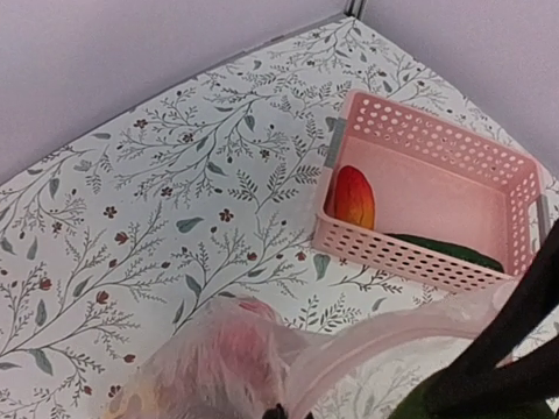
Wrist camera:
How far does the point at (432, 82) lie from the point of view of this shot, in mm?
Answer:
665 millimeters
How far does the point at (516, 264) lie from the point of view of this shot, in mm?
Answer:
450 millimeters
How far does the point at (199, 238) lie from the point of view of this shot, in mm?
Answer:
448 millimeters
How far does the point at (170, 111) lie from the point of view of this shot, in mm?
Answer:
546 millimeters
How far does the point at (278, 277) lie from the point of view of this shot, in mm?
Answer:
434 millimeters
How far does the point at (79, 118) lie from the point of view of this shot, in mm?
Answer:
498 millimeters
